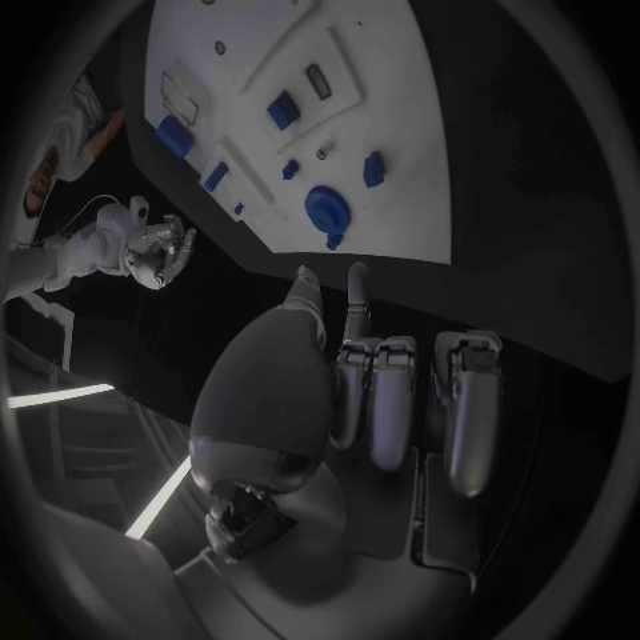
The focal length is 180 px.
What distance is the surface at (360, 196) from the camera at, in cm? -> About 17.8 cm
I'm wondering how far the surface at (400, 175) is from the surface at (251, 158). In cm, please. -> About 18.8 cm
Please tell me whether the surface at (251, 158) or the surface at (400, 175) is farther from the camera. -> The surface at (251, 158)
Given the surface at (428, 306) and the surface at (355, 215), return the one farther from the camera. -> The surface at (428, 306)
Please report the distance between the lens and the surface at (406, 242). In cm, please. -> About 19.8 cm
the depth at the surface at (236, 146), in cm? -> About 18.1 cm
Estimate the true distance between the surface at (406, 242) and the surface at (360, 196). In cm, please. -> About 7.1 cm
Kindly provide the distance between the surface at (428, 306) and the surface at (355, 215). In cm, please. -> About 17.8 cm
